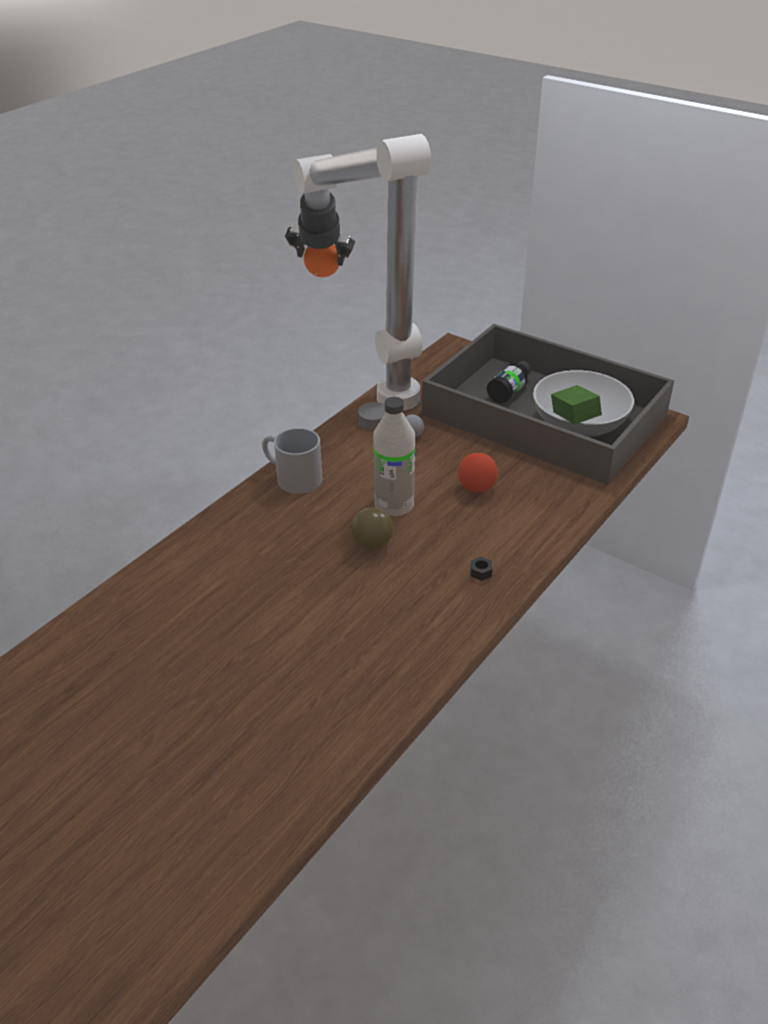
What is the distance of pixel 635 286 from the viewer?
2122mm

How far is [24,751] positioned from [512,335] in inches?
46.56

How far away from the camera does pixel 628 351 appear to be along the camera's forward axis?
221.9 centimetres

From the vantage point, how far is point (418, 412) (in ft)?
5.986

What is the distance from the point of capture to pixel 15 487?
283.7cm

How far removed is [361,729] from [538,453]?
0.661 meters

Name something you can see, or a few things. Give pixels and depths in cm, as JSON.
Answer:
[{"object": "cap", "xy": [370, 415], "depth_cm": 177.6}]

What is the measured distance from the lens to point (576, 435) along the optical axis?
1.632 metres

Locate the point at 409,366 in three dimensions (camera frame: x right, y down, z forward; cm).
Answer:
(4.7, -27.0, 179.4)

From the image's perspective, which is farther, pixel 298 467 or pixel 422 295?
pixel 422 295

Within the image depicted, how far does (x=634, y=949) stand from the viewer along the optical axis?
5.782 ft

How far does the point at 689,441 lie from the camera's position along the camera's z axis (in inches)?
88.47

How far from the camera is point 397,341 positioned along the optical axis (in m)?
1.744

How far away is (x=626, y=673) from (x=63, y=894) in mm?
1505

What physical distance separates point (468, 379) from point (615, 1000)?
1164mm

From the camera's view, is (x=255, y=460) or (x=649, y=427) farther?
(x=255, y=460)

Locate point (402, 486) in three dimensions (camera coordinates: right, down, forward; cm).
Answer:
(3.0, -4.1, 155.4)

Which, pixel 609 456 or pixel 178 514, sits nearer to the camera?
pixel 609 456
